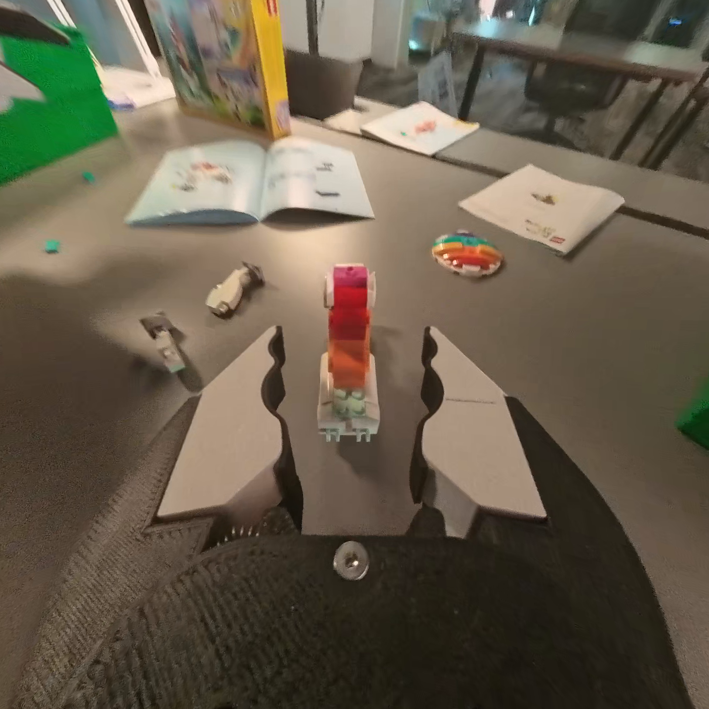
> I'm trying to tell which is farther from the camera, point (221, 139) or point (509, 553).
Point (221, 139).
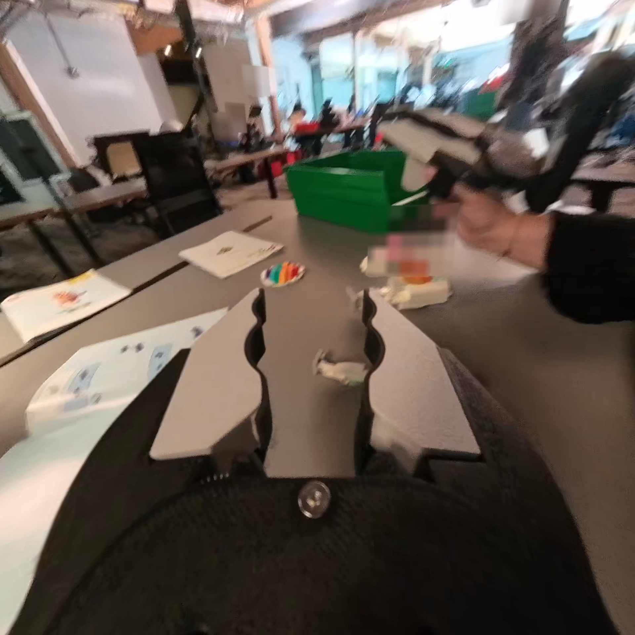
> I'm trying to tell which is farther from the camera, point (97, 374) or point (354, 289).
Point (354, 289).
